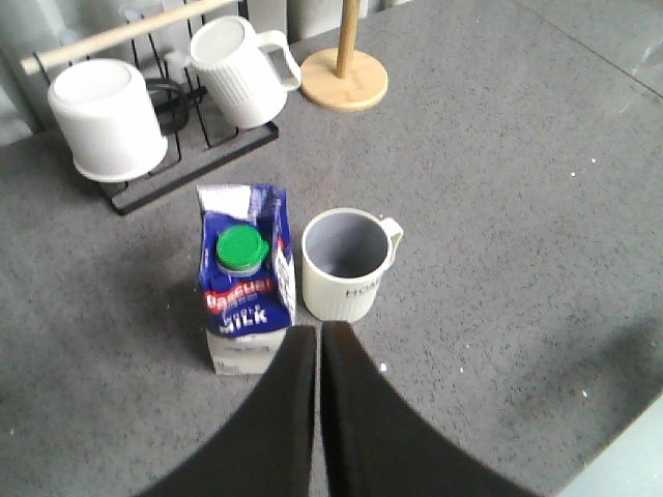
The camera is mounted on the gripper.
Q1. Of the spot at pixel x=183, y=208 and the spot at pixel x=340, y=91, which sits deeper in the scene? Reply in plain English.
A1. Between the spot at pixel x=183, y=208 and the spot at pixel x=340, y=91, the greater distance from the camera belongs to the spot at pixel x=340, y=91.

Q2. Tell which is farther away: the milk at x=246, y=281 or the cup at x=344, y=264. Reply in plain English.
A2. Of the pair the milk at x=246, y=281 and the cup at x=344, y=264, the one farther out is the cup.

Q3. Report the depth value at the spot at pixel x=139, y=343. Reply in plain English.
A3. In camera coordinates, the spot at pixel x=139, y=343 has a depth of 19.7 in.

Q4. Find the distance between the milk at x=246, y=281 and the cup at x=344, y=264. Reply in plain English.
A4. The Euclidean distance from the milk at x=246, y=281 to the cup at x=344, y=264 measures 8.4 in.

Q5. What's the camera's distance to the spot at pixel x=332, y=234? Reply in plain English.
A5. As far as I can tell, the spot at pixel x=332, y=234 is 20.3 in from the camera.

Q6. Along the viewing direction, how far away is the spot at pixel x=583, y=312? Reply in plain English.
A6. From the viewpoint of this photo, the spot at pixel x=583, y=312 is 20.9 in away.

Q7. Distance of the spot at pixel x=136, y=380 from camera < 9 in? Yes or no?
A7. No

